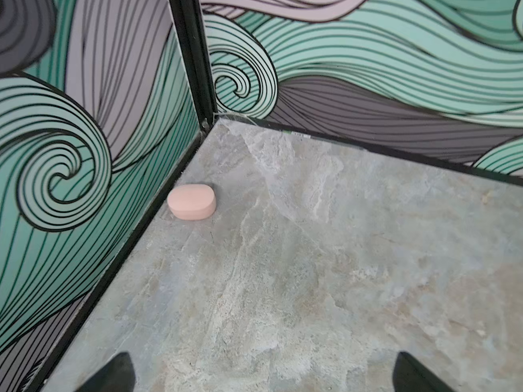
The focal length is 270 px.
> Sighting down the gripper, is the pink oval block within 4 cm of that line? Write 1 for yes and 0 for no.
0
